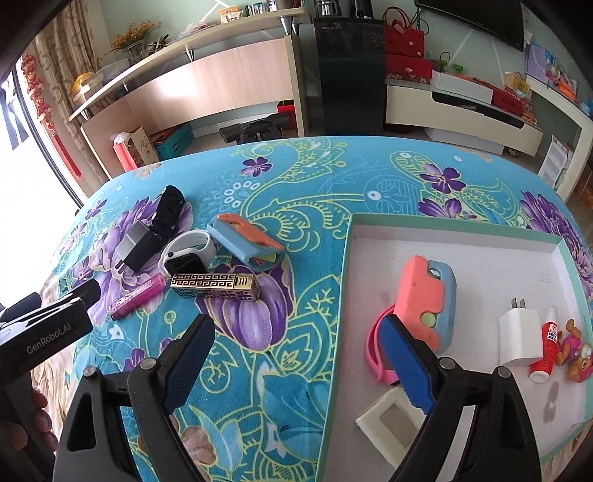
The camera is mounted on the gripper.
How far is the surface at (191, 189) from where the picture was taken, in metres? 0.290 metres.
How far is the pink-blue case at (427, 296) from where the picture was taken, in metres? 0.124 metres.
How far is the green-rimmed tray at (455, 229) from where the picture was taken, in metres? 0.171 metres.
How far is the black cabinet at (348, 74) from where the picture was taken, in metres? 0.808 metres.
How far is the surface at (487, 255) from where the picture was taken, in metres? 0.168 metres.
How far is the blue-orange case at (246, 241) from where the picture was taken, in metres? 0.184 metres.
